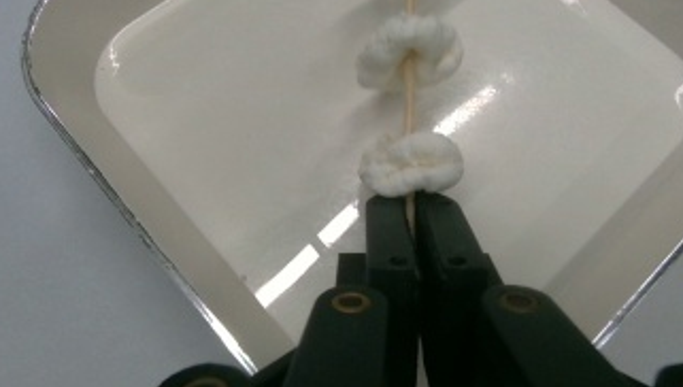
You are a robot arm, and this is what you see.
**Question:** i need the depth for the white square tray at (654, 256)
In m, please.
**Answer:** Around 0.106 m.

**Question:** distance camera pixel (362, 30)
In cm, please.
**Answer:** Around 13.4 cm.

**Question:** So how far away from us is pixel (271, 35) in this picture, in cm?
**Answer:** Around 13.4 cm.

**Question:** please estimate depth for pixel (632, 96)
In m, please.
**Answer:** Around 0.127 m.

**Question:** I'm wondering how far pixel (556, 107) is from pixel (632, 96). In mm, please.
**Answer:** Around 23 mm.

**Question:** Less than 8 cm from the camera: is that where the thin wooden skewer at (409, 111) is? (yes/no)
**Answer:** No.

